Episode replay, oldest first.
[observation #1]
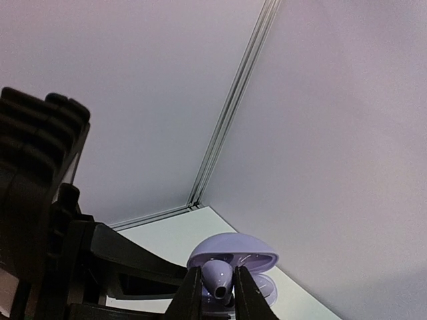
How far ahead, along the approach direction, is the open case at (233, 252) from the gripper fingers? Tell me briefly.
0.010m forward.
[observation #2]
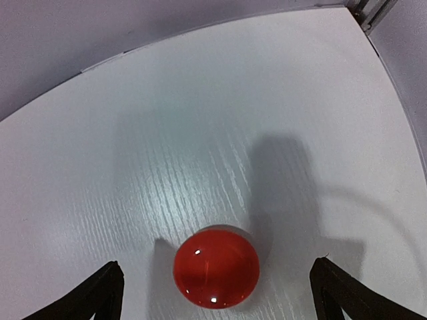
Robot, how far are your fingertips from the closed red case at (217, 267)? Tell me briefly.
0.022m.
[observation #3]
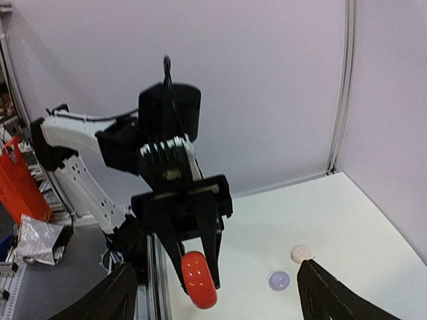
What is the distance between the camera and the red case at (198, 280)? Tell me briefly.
Somewhere near 0.145m.
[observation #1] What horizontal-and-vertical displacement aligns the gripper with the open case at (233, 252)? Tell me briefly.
0.008m right and 0.006m up should do it.
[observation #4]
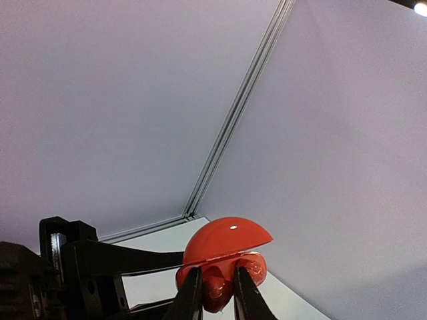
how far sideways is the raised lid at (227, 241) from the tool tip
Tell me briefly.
Just about 0.004m right.
